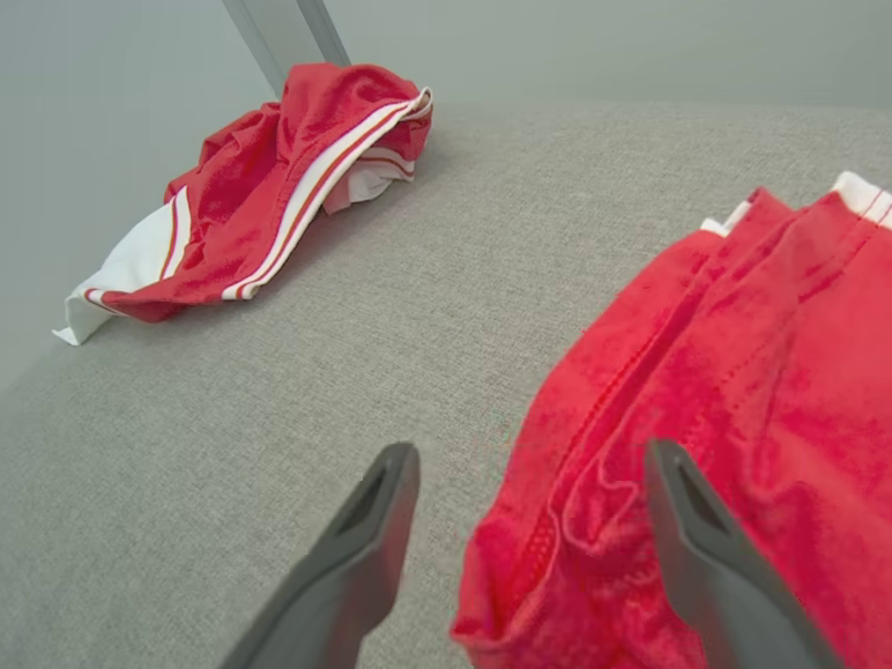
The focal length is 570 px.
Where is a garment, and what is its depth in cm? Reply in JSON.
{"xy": [307, 154], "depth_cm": 29.7}
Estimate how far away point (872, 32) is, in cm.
46.9
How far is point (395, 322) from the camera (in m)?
0.260
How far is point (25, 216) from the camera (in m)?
0.635
